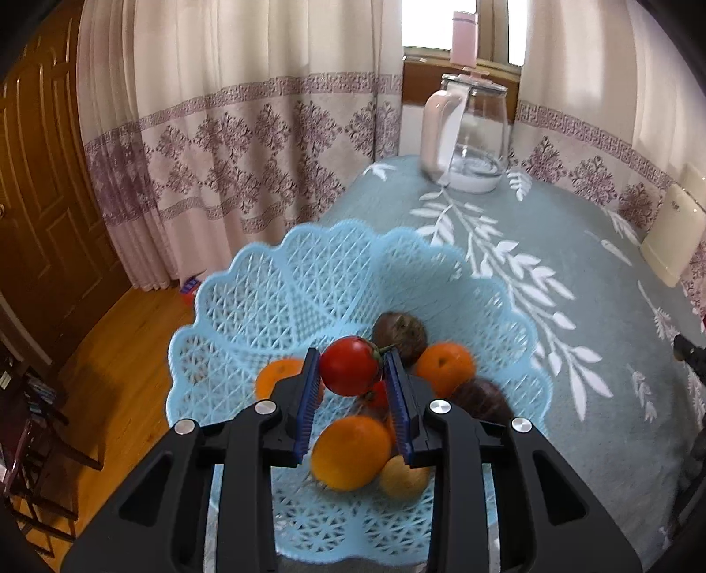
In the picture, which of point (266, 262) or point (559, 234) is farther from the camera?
point (559, 234)

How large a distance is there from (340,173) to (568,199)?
0.536 meters

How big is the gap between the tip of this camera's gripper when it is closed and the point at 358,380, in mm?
28

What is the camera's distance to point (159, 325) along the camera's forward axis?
1.089 m

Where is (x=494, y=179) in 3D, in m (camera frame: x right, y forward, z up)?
(0.242, 0.381, 0.183)

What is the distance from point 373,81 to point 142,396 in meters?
1.335

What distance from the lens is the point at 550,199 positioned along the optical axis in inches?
15.29

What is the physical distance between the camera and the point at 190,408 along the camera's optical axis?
0.106 meters

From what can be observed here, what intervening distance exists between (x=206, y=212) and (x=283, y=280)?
2.933ft

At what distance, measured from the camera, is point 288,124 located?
22.22 inches

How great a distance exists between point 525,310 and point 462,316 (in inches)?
3.51

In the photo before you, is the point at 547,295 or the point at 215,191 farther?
the point at 215,191

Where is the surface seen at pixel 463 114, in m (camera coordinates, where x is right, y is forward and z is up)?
(0.174, 0.326, 0.267)

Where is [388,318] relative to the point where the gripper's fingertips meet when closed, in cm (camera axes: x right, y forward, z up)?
(2.6, 5.2, 1.5)

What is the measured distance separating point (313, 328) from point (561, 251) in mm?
333

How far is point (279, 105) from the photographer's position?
523 mm

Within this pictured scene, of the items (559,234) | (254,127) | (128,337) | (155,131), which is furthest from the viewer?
(128,337)

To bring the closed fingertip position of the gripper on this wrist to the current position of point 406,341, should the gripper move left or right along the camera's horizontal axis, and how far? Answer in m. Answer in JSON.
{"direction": "right", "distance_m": 0.037}

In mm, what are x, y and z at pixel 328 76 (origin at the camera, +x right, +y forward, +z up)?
(-50, 470, 477)

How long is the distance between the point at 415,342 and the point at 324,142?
1.908 feet

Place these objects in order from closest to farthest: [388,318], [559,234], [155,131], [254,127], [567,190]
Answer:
[388,318] < [559,234] < [567,190] < [254,127] < [155,131]

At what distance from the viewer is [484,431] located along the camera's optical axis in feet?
0.215

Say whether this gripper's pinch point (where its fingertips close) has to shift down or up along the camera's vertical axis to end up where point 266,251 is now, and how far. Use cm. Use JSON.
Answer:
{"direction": "up", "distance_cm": 6.1}

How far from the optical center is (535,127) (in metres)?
0.391

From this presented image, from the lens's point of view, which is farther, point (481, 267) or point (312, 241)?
point (481, 267)

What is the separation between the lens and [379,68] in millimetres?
451

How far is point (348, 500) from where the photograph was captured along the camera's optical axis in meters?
0.107
